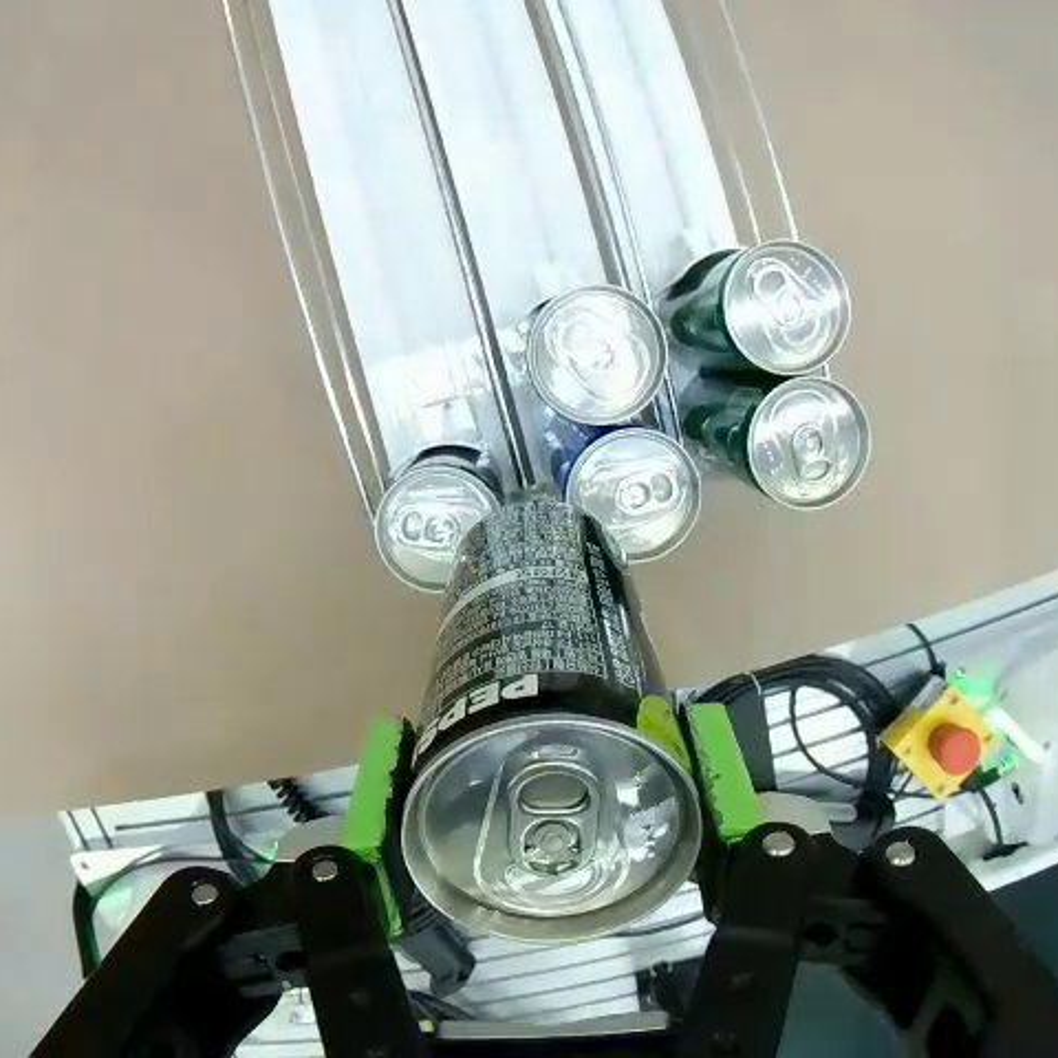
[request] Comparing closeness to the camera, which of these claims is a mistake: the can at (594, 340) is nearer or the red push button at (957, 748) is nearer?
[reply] the red push button is nearer
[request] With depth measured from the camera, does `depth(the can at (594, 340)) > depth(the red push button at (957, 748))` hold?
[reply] no
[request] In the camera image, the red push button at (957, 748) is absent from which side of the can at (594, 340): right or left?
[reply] left
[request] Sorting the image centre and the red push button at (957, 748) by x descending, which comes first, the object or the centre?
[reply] the object
